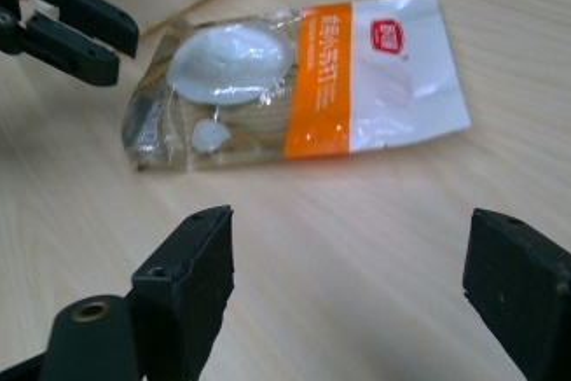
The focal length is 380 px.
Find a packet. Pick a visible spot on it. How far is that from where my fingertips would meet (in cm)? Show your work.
Where the fingertips would meet: pixel (341, 231), depth ≈ 11.2 cm
Packet: pixel (322, 81), depth ≈ 23.1 cm
Ahead = object depth - fingertip depth = 23.1 - 11.2 = 11.9 cm
Right of the fingertips ≈ -0.2 cm
Down from the fingertips ≈ -8.3 cm
Distance = sqrt(ahead^2 + right^2 + down^2) = sqrt(11.9^2 + (-0.2)^2 + (-8.3)^2) = 14.5 cm
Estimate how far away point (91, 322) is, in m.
0.06
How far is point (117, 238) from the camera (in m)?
0.21
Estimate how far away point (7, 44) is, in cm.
18.0
